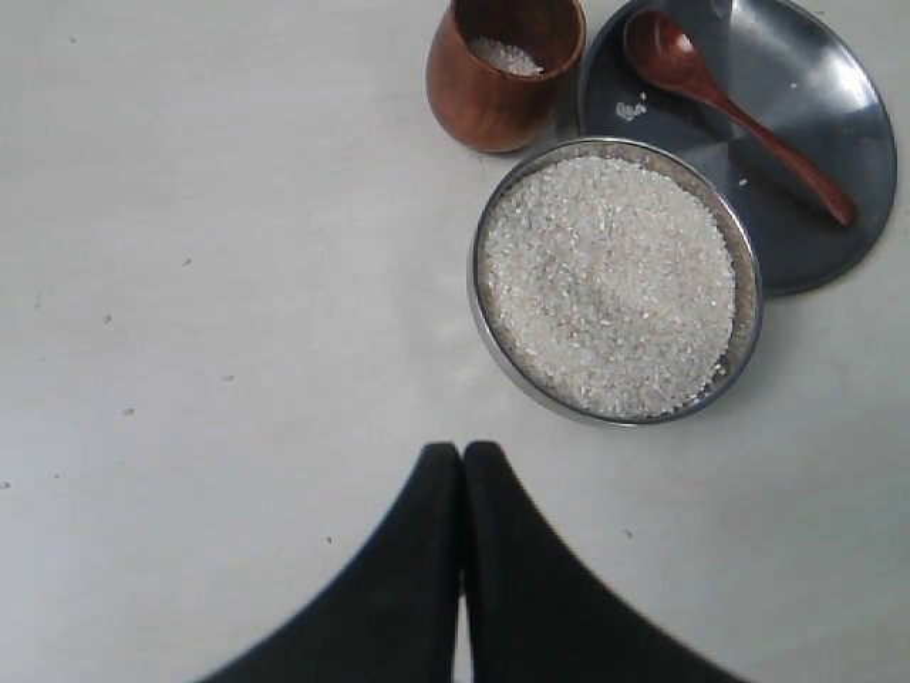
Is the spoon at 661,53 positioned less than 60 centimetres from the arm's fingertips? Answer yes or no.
yes
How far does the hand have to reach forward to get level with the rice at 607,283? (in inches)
8.4 inches in the pointing direction.
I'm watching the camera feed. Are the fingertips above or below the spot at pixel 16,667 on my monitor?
In the camera image, the fingertips are above the spot at pixel 16,667.
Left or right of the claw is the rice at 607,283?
Right, that's it.
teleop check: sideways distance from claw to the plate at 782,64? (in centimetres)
That's 20.5 centimetres to the right.
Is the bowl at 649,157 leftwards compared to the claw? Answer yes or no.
no
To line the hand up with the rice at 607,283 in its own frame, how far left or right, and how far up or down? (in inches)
It's 2.8 inches to the right and 1.3 inches down in the gripper's frame.
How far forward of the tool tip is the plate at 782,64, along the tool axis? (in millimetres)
The plate at 782,64 is 369 millimetres ahead.
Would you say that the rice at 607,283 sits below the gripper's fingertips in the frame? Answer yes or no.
No.
